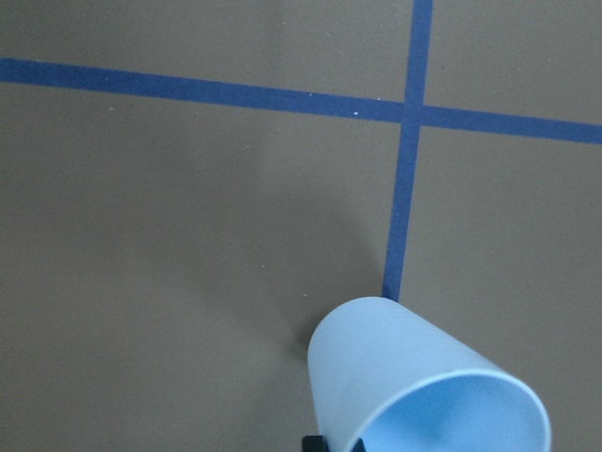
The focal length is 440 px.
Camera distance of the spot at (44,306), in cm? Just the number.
20.5

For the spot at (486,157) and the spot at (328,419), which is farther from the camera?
spot at (486,157)

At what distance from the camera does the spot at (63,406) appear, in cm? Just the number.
21.4

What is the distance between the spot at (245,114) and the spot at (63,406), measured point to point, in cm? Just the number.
16.8

